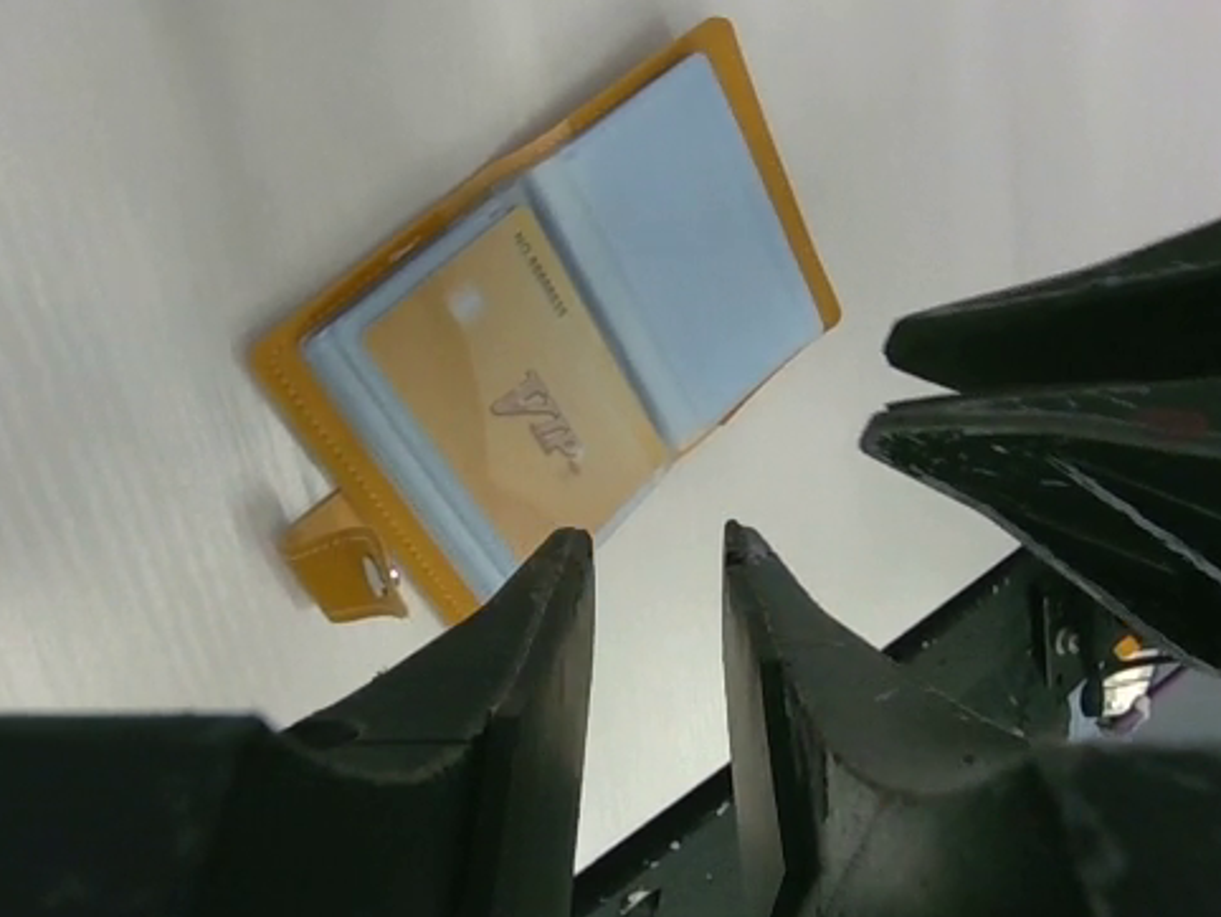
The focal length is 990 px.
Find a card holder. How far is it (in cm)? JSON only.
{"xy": [566, 201], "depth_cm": 25.4}
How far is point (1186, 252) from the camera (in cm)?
17.4
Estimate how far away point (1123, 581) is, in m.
0.188
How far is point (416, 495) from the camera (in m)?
0.239
